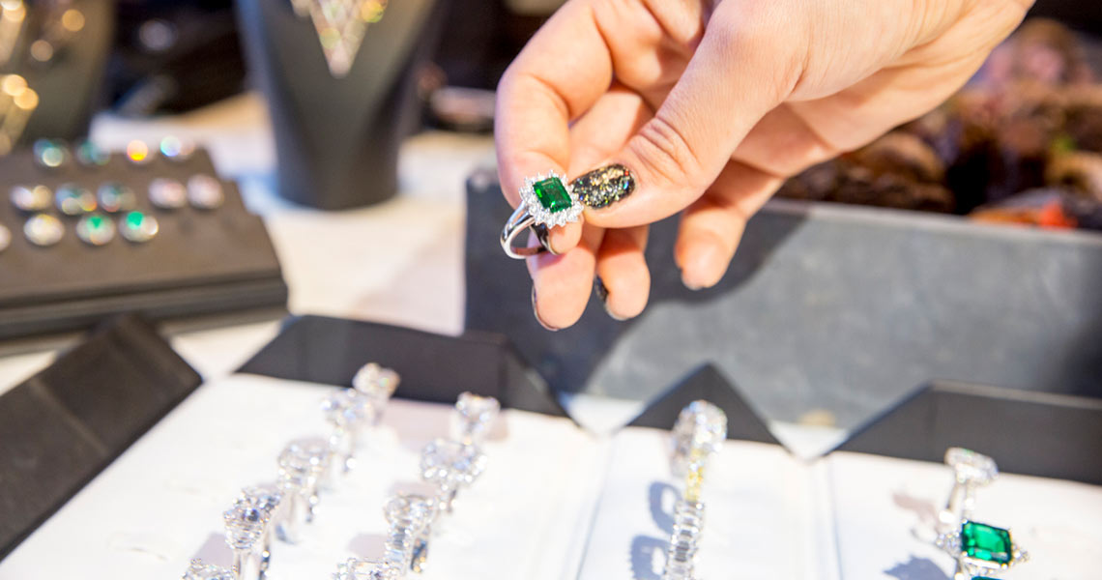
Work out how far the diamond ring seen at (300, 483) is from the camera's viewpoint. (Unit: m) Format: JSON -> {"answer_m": 0.285}
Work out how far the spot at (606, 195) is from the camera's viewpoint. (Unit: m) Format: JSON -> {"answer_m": 0.281}
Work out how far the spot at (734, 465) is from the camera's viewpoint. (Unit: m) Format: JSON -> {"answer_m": 0.327}
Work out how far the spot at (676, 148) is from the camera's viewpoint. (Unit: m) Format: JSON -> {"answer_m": 0.281}
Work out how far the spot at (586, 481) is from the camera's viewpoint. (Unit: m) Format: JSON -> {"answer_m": 0.321}
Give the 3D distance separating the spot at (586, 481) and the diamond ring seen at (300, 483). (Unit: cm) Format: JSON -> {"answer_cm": 7.5}
